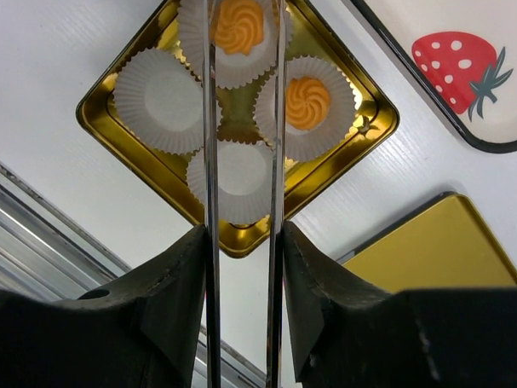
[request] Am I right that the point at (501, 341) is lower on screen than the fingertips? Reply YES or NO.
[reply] YES
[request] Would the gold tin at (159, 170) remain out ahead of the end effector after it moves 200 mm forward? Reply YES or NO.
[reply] NO
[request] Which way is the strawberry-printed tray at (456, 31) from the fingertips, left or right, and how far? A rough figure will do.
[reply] right by 160 mm
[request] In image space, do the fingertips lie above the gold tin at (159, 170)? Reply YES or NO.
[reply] NO
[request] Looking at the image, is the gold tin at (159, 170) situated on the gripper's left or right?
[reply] left
